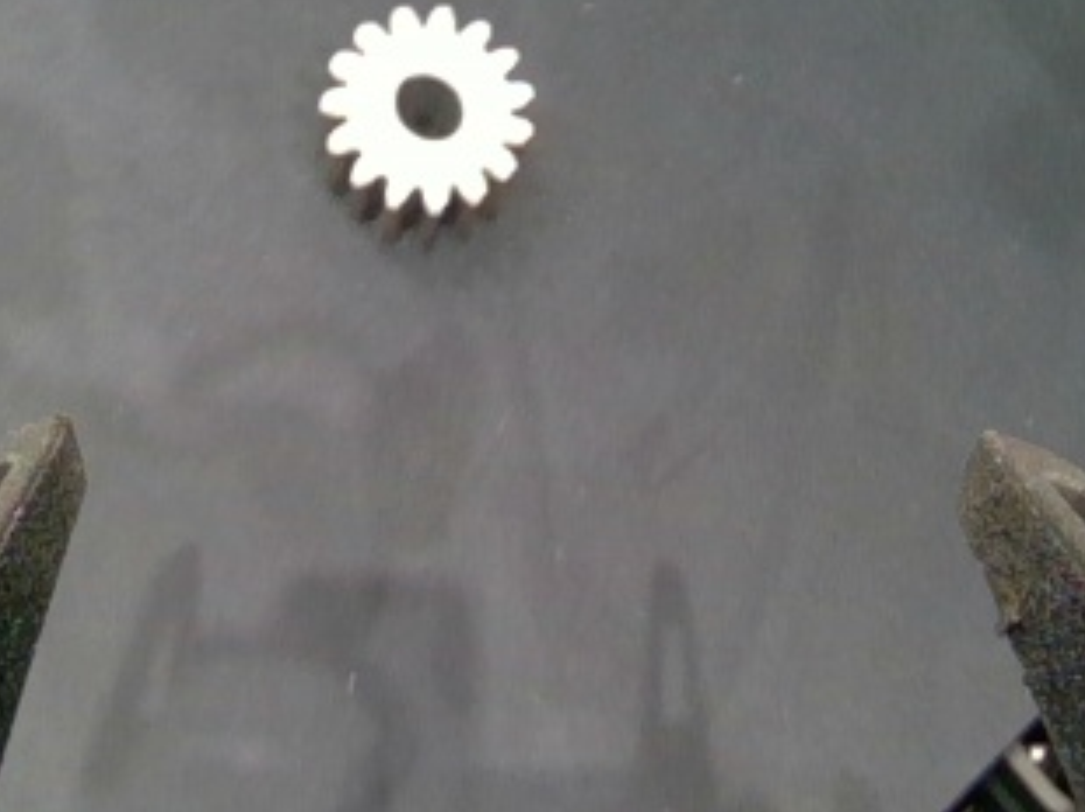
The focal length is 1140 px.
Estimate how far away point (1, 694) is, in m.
0.104
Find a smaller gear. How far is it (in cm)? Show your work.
Pixel: (421, 103)
Edges: (389, 27), (470, 209)
Span in the image = sqrt((470 - 389)^2 + (209 - 27)^2) = 199 px
True span: about 4.1 cm
Distance from the camera = focal length * true span / span in the image = 1140 * 4.1 / 199 = 23.5 cm
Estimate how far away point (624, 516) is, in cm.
25.7
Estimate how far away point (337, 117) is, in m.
0.230
